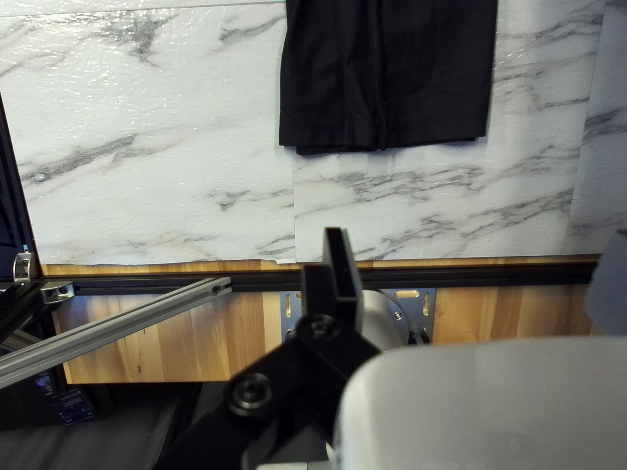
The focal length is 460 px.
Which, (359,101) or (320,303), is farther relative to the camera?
(359,101)

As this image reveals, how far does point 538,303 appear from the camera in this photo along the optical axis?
577 mm

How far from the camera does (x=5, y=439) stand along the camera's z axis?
0.969 metres

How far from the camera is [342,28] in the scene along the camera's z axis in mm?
453

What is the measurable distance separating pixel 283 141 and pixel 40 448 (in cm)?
94.0

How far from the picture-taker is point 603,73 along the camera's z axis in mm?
486

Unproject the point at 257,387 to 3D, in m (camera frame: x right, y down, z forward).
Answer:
(-0.012, 0.032, 0.094)

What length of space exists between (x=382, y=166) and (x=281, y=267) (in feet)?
0.544

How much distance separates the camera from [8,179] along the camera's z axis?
0.499 meters

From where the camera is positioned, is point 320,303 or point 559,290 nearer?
point 320,303

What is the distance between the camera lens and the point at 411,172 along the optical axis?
51.1cm

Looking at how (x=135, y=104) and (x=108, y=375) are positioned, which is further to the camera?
(x=108, y=375)

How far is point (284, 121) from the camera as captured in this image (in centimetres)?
46.9

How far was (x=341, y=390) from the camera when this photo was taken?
0.097 m

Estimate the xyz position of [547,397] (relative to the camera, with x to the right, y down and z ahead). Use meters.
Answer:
(0.035, 0.025, 0.072)

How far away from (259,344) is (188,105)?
304 millimetres

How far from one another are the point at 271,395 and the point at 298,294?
1.522 feet

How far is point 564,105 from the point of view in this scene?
1.622 feet

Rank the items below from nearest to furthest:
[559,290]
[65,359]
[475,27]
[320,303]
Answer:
[320,303]
[65,359]
[475,27]
[559,290]

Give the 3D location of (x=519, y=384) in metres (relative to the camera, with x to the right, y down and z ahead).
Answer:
(0.032, 0.023, 0.074)

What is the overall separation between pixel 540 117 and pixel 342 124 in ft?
0.679

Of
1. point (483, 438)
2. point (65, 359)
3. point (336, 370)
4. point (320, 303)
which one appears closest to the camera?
point (483, 438)

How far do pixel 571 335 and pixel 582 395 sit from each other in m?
0.600
